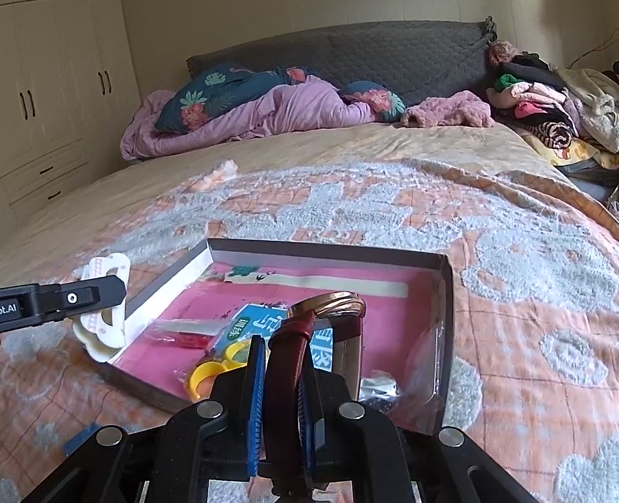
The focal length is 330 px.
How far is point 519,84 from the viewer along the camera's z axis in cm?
116.6

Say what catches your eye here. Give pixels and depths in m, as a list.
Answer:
- wristwatch [330, 308]: 0.120 m

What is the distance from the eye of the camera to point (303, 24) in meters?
1.89

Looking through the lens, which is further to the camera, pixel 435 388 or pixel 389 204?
pixel 389 204

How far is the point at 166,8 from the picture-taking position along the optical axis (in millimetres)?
2034

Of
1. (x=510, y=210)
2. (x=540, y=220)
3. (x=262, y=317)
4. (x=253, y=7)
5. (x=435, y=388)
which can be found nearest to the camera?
(x=435, y=388)

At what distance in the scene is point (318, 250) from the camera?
1.234 feet

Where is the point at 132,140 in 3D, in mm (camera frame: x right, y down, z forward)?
(-959, -629, 1529)

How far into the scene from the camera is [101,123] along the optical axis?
214.4 centimetres

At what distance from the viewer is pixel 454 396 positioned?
0.690 feet

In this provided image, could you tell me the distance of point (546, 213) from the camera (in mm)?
457

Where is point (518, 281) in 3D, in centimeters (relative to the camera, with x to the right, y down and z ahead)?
(24.1, 3.1, 31.6)

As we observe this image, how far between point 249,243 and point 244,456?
0.35 meters

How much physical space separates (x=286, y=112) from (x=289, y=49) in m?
0.82

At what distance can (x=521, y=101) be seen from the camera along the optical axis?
3.853 feet

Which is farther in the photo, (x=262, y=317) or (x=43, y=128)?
(x=43, y=128)

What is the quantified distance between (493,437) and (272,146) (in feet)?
3.99

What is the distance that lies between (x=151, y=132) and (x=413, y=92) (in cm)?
150.8
